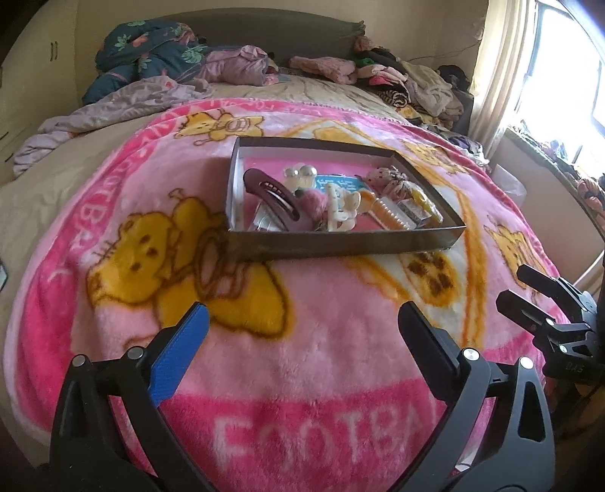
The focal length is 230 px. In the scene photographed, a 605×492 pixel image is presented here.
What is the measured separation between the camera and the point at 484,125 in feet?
4.022

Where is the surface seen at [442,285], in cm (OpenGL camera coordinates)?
(17.2, -5.3, -24.5)

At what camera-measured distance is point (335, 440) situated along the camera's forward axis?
0.129 m

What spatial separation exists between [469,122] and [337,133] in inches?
67.08

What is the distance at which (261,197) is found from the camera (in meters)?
0.243

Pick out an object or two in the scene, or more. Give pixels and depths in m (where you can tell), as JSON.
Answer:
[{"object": "orange-and-pearl clip", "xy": [390, 216], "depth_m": 0.265}, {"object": "pink pom-pom", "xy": [315, 203], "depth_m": 0.251}, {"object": "pink blanket", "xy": [303, 363], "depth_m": 0.168}, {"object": "shallow brown cardboard tray", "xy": [340, 244], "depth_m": 0.227}, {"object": "maroon hair clip", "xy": [270, 197], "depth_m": 0.246}, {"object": "bright window", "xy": [567, 64]}]

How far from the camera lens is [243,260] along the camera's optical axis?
0.221m

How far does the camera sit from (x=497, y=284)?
254 millimetres

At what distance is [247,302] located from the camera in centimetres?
19.3

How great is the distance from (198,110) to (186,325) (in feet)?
1.985

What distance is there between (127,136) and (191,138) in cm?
26.1

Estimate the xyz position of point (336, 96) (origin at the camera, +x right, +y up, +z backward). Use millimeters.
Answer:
(168, 706, -971)

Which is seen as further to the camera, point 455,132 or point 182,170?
point 455,132

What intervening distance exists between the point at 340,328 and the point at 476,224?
34.4 centimetres

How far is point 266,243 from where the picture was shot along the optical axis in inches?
8.15

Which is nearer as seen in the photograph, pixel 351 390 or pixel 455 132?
pixel 351 390

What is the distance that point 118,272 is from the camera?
0.178 m

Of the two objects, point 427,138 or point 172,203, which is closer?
point 172,203
